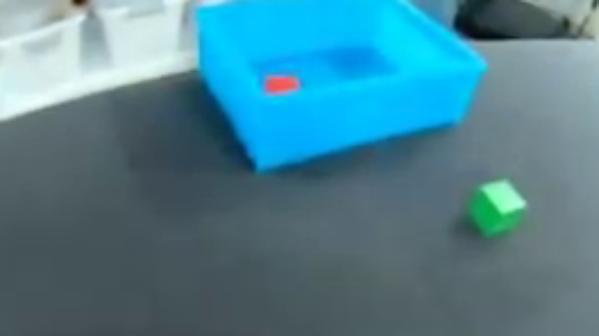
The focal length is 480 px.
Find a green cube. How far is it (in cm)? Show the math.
Position in the image: (495, 207)
Opposite edges: (473, 230), (514, 188)
Apparent size = sqrt((514 - 473)^2 + (230 - 188)^2) = 59 px
True size ≈ 4.8 cm
Distance = focal length * true size / apparent size = 480 * 4.8 / 59 = 39.1 cm
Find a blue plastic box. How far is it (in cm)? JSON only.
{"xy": [366, 107], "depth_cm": 38.2}
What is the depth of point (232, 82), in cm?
35.9
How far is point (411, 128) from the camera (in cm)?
43.9
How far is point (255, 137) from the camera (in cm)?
34.9
